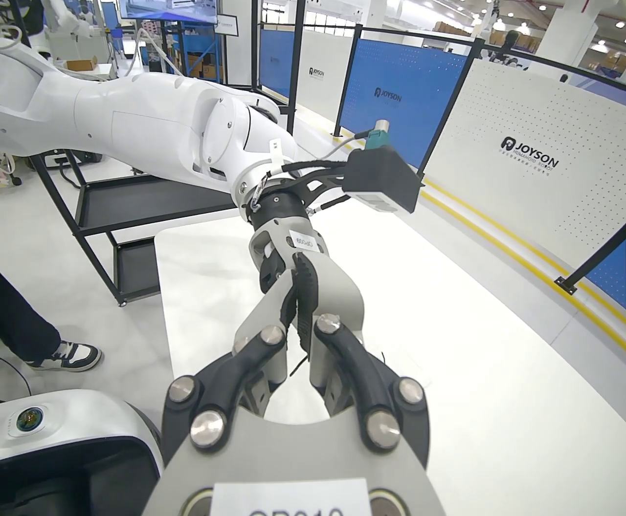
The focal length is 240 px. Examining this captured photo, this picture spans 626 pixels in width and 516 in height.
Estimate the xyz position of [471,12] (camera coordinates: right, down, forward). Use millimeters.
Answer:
(2917, -4164, 3682)

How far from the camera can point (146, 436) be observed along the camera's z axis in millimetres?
429

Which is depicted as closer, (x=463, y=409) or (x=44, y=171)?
(x=463, y=409)

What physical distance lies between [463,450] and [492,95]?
1846mm

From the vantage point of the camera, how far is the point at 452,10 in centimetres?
383.3

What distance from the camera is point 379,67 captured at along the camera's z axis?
5.970 ft

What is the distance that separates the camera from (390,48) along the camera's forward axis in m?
1.70

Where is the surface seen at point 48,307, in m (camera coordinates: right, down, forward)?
(-0.938, 0.203, 0.828)

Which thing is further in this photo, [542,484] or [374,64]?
[374,64]

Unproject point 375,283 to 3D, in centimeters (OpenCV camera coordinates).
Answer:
(13.4, 6.2, 45.5)

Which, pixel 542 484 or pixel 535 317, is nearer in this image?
pixel 542 484

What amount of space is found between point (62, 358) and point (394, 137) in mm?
2321

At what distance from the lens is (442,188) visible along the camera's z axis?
1860mm

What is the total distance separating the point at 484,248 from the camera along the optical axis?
1.57 metres

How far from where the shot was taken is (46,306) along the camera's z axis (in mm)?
828

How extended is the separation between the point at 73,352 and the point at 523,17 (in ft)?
20.42

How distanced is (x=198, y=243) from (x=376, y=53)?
2181 mm

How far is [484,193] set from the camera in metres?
1.61

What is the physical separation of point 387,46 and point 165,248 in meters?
2.19

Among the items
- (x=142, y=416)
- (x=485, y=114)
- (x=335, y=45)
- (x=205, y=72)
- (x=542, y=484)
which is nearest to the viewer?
(x=542, y=484)

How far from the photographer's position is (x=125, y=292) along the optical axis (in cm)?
84.9

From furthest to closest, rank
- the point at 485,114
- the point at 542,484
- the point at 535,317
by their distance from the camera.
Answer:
1. the point at 485,114
2. the point at 535,317
3. the point at 542,484

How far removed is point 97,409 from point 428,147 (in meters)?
2.17
